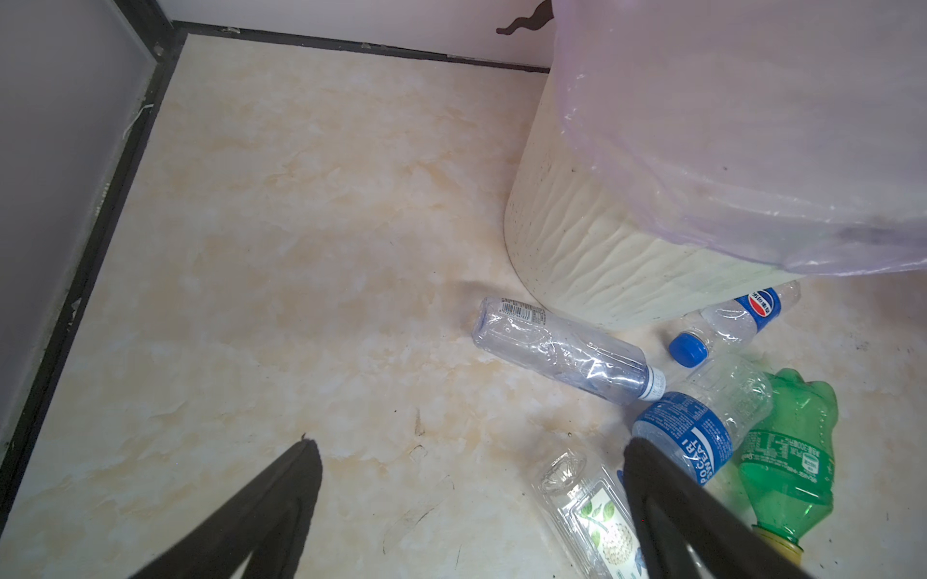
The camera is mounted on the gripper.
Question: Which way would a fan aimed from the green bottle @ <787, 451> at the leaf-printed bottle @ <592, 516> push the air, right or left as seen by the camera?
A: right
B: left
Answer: B

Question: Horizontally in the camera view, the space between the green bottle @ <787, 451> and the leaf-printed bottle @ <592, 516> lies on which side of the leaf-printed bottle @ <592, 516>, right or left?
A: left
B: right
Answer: B

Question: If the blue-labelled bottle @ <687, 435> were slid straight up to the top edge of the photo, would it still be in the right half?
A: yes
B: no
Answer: A

